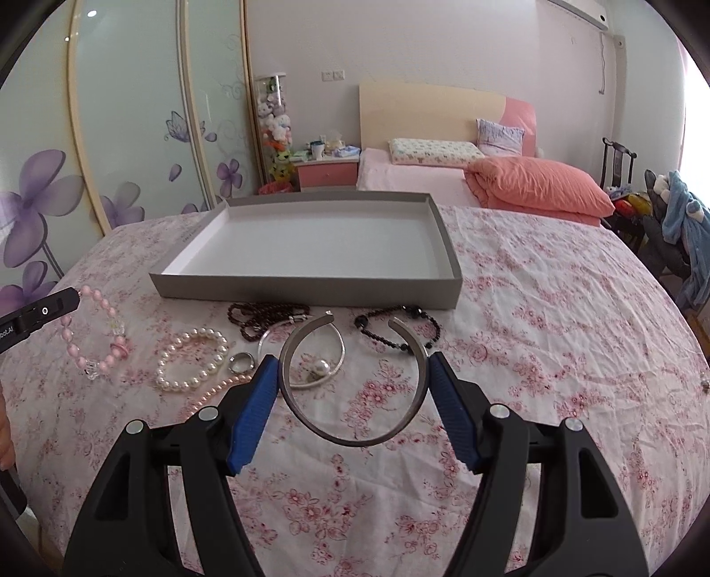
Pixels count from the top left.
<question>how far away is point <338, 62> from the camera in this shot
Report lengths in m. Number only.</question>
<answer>1.59</answer>
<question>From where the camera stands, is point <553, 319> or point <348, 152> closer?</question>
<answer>point <553, 319></answer>
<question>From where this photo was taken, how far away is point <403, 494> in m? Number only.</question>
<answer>0.12</answer>
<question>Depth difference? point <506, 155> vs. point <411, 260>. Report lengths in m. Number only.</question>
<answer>1.36</answer>
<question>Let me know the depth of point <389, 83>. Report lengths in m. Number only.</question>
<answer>1.64</answer>
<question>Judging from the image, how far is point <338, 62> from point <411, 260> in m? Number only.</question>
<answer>2.16</answer>
